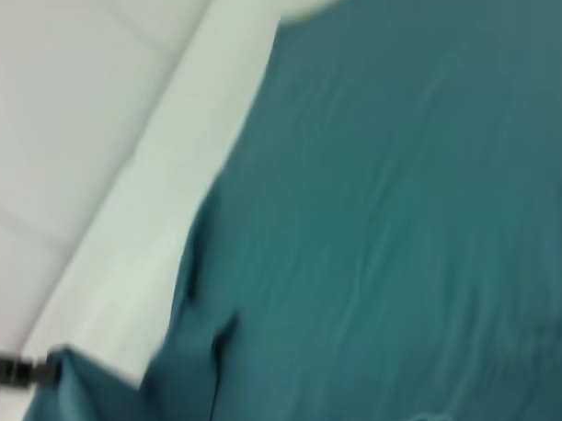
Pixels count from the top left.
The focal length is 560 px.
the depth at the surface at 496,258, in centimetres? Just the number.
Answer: 34.3
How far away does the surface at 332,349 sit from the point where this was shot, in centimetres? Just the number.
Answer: 39.8
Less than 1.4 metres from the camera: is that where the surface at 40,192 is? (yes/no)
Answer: yes
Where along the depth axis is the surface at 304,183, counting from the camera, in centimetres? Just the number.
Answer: 53.2
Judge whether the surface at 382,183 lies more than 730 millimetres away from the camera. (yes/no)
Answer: no
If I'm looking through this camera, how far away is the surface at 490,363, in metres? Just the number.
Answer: 0.311
